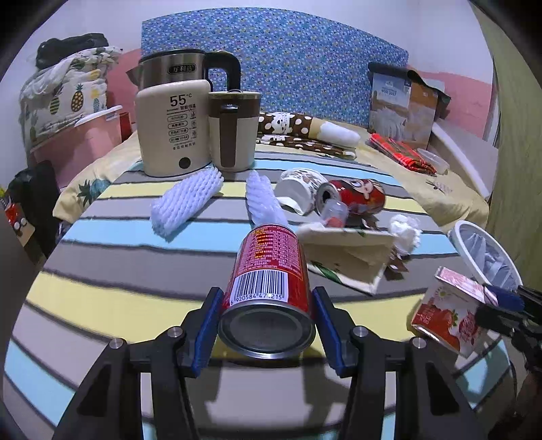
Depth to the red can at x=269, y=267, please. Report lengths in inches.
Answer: 4.3 inches
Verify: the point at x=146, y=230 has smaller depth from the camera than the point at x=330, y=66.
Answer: yep
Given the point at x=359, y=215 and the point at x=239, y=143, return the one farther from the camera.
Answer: the point at x=239, y=143
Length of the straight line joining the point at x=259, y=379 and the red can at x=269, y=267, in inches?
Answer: 3.0 inches
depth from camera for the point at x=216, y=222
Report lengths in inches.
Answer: 9.2 inches
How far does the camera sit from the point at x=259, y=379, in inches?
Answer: 4.5 inches
